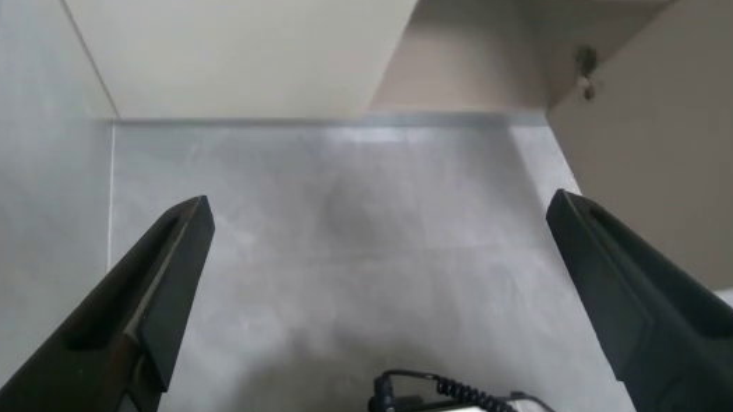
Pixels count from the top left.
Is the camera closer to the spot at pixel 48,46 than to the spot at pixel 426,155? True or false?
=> True
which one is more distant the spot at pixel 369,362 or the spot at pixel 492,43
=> The spot at pixel 492,43
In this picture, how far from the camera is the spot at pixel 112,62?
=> 541 mm
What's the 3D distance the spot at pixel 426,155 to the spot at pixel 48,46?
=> 612 mm
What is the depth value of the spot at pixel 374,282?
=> 772 mm
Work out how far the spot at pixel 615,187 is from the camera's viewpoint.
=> 761 mm
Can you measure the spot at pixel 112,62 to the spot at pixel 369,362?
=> 555 mm
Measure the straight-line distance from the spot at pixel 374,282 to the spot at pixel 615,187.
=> 423 mm
